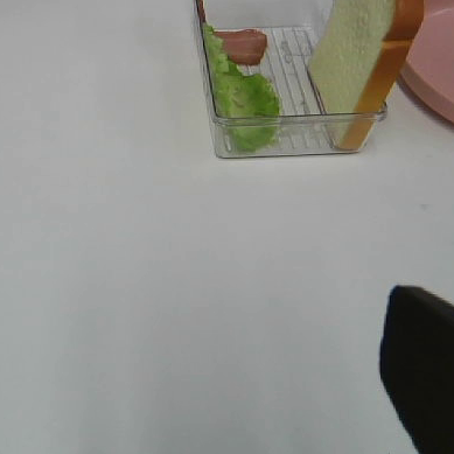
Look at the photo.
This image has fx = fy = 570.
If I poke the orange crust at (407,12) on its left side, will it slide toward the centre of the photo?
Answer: No
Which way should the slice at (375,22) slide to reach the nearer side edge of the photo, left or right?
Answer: Right
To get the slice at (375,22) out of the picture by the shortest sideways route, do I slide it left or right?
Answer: Right
